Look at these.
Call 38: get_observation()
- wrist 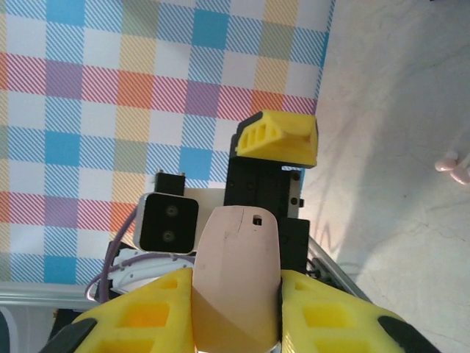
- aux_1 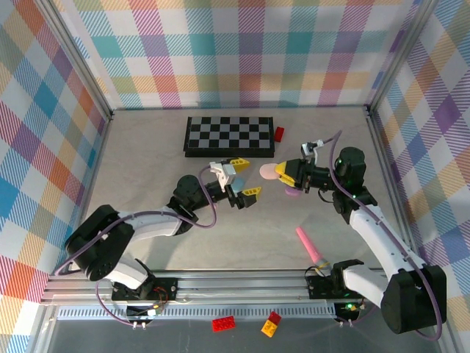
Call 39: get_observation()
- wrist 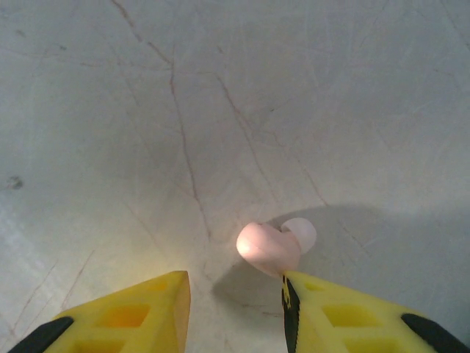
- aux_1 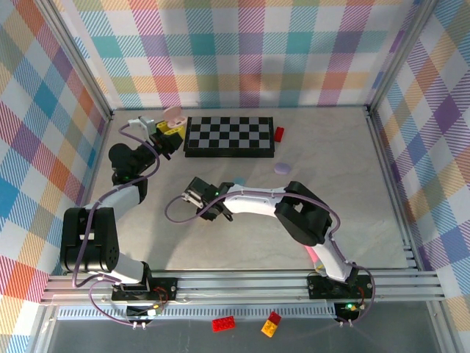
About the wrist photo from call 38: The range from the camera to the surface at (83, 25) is 70.1cm.
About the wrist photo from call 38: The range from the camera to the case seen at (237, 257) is 8.2cm.
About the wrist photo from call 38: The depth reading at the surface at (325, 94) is 69.9cm.
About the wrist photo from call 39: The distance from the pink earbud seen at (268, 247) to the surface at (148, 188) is 4.3cm.
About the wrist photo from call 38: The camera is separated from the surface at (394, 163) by 43.0cm.
